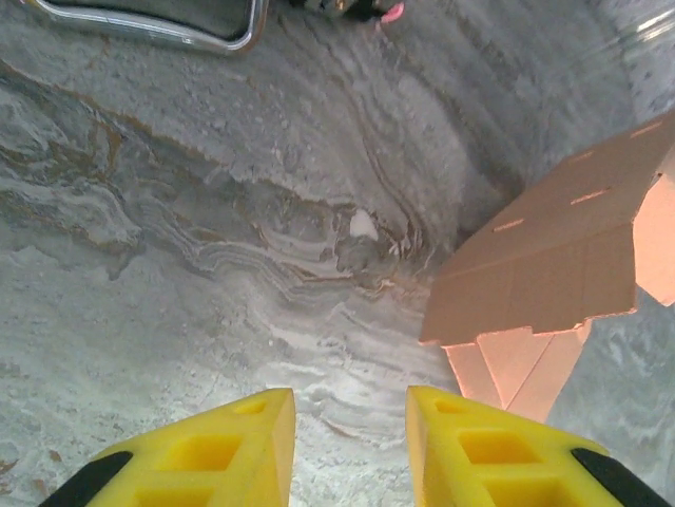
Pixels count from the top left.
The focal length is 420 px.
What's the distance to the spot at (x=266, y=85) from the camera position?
roughly 22.0 centimeters

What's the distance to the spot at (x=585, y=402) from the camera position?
roughly 37.6 centimeters

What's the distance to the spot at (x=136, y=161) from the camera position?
roughly 17.2 centimeters

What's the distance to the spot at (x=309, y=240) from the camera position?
roughly 21.9 centimeters

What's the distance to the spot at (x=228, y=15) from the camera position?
roughly 21.1 centimeters

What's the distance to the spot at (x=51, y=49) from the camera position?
roughly 15.9 centimeters

